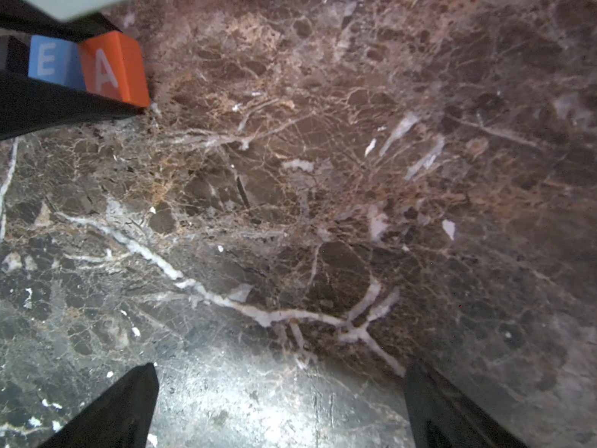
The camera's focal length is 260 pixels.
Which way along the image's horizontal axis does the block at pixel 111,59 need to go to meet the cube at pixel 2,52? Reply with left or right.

Left.

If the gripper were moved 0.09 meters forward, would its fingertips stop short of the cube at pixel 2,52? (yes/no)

Yes.

